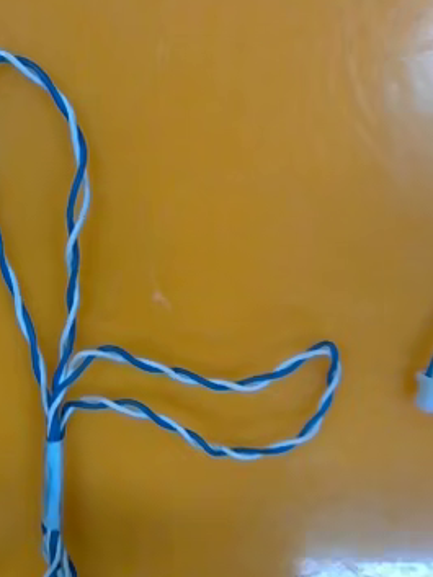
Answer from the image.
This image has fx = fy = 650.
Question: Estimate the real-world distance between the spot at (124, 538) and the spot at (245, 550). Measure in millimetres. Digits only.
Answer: 28

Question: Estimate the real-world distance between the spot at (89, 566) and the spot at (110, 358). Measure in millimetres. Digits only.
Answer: 52

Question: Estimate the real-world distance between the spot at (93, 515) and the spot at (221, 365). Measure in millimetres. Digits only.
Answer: 45

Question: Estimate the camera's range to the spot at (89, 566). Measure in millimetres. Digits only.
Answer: 142

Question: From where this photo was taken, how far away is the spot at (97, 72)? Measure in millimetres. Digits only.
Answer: 114

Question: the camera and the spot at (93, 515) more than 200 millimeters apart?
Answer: no

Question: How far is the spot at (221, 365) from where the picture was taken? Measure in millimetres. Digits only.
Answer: 133

